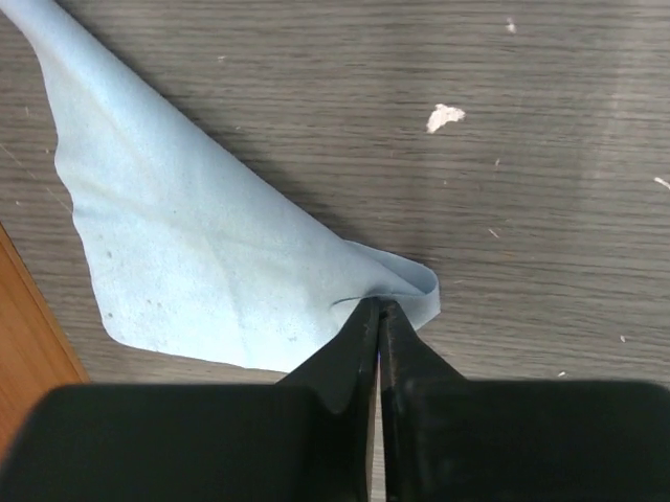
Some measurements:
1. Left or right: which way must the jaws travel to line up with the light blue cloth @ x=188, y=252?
left
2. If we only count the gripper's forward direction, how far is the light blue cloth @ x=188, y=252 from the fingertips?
Roughly 0.7 in ahead of the tips.
